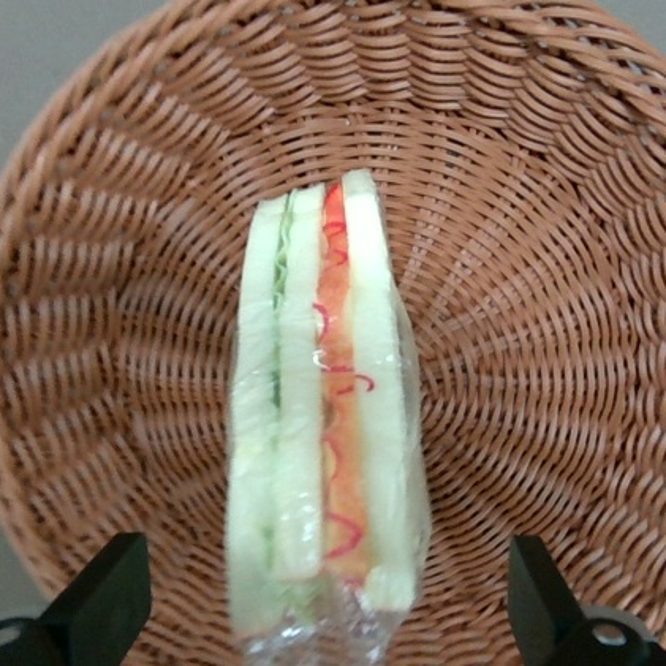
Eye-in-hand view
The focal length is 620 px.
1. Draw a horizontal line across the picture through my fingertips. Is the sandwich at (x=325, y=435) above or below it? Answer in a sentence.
In the picture, the sandwich at (x=325, y=435) is above the fingertips.
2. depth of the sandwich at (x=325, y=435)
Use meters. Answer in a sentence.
The sandwich at (x=325, y=435) sits about 0.166 meters away.
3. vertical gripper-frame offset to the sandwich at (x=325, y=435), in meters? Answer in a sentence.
The sandwich at (x=325, y=435) is 0.028 meters up.
